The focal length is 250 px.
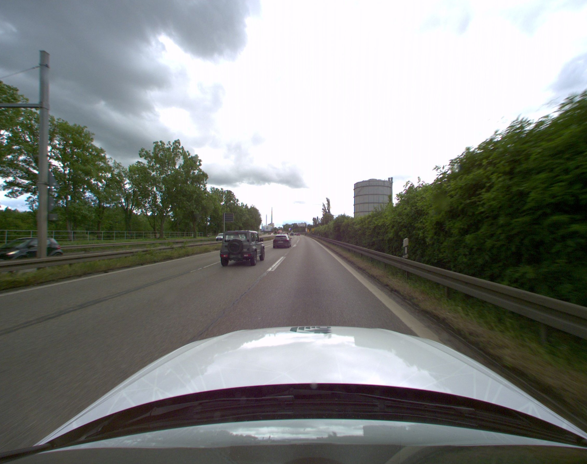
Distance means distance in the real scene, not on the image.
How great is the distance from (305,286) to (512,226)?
487 cm

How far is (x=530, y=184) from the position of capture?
3016 mm

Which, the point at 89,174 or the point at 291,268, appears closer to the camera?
the point at 291,268

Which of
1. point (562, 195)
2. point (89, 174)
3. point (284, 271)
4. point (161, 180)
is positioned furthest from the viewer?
point (161, 180)

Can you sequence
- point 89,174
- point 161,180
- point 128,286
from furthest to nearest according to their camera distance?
point 161,180 → point 89,174 → point 128,286

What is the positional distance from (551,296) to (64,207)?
43.6m

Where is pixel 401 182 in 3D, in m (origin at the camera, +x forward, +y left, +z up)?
(7.82, -3.47, 1.55)

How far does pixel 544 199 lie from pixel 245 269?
31.9 ft

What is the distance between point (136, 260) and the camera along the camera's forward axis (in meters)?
13.2

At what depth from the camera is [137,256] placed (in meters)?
13.7

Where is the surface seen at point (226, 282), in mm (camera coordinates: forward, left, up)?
(8229, 2127, -1601)

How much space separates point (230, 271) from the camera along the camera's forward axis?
35.0 ft

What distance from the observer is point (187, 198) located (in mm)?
40756

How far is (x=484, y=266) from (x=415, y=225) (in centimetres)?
264

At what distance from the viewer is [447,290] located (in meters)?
5.10

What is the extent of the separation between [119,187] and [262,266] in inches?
1683

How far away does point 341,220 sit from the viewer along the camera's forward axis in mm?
25183

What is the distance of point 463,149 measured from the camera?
465cm

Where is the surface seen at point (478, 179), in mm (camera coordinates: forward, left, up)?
(4091, -3172, 878)

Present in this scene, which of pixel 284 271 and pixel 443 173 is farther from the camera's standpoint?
pixel 284 271

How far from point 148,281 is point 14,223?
120 feet

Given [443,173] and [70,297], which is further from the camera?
[70,297]

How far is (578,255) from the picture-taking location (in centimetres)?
291
